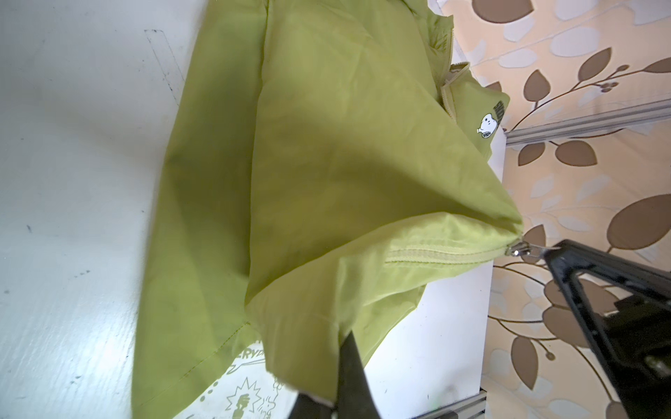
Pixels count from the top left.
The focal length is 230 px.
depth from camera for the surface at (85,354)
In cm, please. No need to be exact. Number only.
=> 15
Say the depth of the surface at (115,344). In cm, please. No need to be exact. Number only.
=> 16
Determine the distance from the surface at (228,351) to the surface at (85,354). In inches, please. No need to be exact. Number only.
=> 4
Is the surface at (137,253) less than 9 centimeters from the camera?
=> No.
